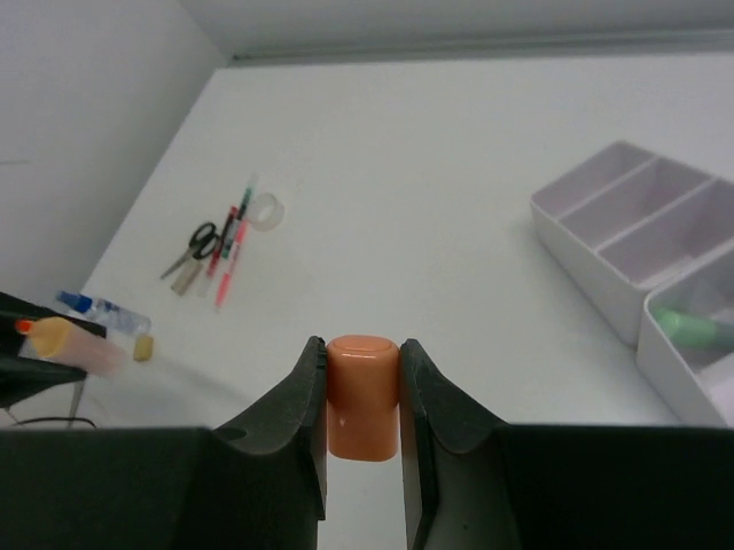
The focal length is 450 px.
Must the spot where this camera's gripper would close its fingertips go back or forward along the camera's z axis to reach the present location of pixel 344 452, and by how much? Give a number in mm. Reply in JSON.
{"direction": "back", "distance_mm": 18}

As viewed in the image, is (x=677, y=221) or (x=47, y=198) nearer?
(x=677, y=221)

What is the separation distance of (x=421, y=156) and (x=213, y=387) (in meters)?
0.381

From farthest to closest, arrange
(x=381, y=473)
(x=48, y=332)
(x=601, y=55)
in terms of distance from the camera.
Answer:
1. (x=601, y=55)
2. (x=381, y=473)
3. (x=48, y=332)

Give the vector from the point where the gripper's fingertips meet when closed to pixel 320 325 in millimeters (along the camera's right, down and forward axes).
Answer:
(-58, 32, 370)

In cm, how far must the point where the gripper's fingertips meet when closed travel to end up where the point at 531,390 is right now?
29.6

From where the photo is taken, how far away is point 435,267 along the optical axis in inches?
19.20

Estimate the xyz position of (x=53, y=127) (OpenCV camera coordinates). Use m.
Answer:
(-0.526, -0.248, 0.735)

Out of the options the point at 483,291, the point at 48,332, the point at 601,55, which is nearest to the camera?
the point at 48,332

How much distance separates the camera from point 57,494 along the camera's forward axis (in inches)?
1.23

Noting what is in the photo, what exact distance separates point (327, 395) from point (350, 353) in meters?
0.014

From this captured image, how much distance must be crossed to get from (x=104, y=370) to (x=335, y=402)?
0.232 meters

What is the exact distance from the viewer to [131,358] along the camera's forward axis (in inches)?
24.73

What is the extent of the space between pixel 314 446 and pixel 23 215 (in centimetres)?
85.8

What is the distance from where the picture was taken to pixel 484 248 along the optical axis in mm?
473

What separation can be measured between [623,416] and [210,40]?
3.236 ft

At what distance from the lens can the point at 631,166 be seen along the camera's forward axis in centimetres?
38.4

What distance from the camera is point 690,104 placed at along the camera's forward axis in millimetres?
444

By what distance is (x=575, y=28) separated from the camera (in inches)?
22.07

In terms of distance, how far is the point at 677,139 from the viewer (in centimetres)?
43.5

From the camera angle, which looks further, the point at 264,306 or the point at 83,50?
the point at 83,50

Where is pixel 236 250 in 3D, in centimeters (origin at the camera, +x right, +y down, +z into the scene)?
(-18.9, -3.9, 62.6)

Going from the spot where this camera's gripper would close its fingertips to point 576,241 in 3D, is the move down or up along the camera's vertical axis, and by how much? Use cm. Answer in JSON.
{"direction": "up", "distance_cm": 5.0}

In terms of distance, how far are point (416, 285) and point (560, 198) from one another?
16.7 centimetres

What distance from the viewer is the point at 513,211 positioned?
47.7cm

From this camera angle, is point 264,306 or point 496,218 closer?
point 496,218

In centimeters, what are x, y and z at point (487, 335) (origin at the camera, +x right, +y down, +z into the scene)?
(11.1, 5.5, 43.4)
